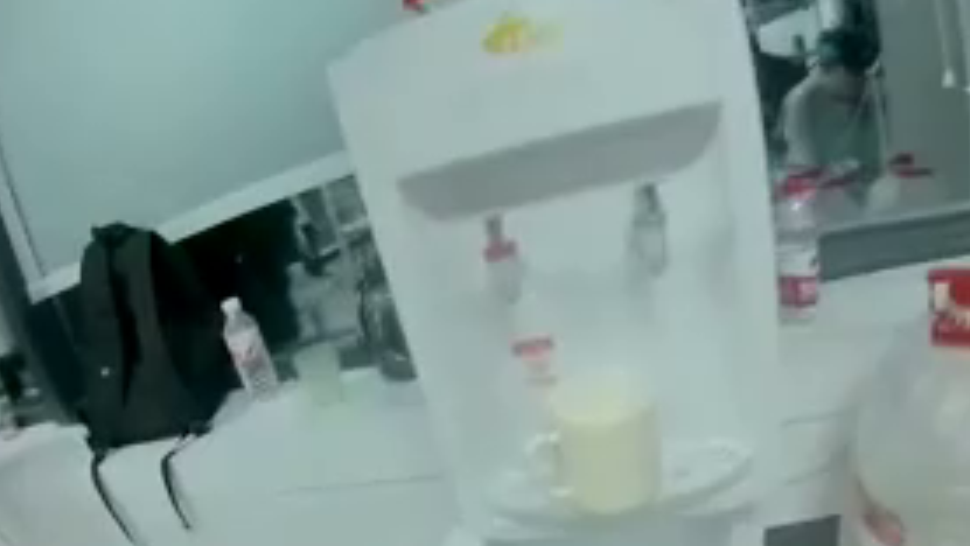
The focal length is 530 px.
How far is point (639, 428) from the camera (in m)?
0.38
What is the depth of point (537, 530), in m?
0.49
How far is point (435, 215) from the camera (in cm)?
40.8
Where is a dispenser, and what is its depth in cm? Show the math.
Pixel: (576, 215)
Opposite edges: (418, 379), (775, 291)
Size in the image = √((775 − 418)² + (379 − 291)²) = 368 px
True size ≈ 29.9 cm
Depth = focal length × true size / size in the image = 530 × 29.9 / 368 = 43.1 cm
